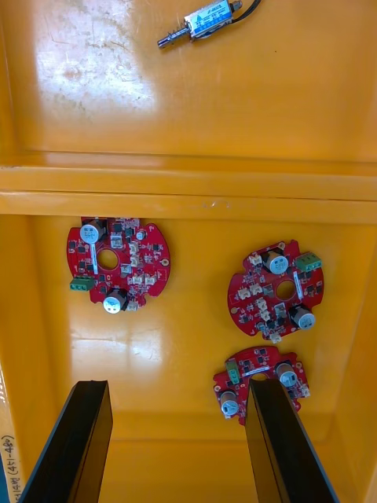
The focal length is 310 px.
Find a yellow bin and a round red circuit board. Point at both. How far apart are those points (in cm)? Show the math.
Yellow bin: pixel (287, 119), depth: about 23.6 cm
Round red circuit board: pixel (141, 261), depth: about 25.8 cm
Offset in the image plane: about 15.8 cm
Depth offset = 25.8 - 23.6 = 2.2 cm
Straight-line distance = sqrt(offset in the image plane^2 + depth offset^2) = sqrt(15.8^2 + 2.2^2) = 16.0 cm
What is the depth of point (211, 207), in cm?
19.2
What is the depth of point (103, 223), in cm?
24.7
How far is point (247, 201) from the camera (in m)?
0.191
